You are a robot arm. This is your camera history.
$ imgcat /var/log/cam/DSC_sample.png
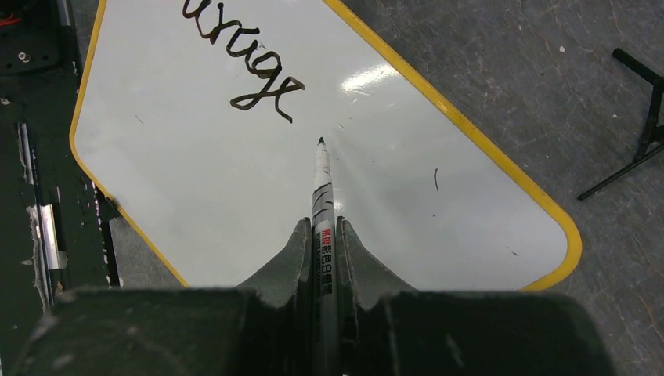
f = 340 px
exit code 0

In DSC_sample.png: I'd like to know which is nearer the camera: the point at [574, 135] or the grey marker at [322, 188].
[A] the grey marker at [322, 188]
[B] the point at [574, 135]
A
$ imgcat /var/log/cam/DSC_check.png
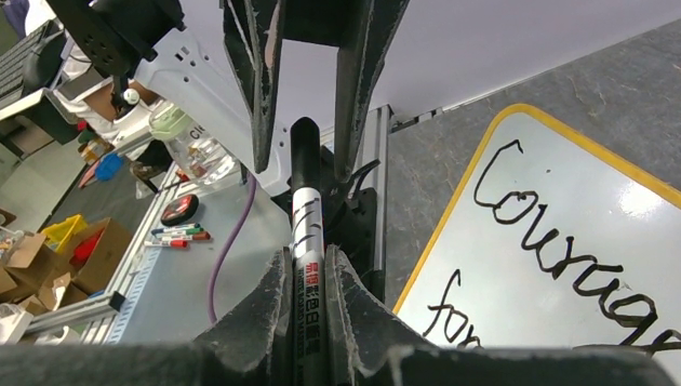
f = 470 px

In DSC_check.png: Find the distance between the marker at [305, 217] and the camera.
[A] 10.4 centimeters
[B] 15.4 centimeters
B
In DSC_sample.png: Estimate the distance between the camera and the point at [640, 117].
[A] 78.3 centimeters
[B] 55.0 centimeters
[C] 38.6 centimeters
C
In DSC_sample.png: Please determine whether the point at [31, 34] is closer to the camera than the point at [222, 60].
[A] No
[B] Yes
A
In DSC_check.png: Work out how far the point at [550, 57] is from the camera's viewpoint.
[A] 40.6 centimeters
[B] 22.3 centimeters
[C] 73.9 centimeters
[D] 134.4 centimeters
C
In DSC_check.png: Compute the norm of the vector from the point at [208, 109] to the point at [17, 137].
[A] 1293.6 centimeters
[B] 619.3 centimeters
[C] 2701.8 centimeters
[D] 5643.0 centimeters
B
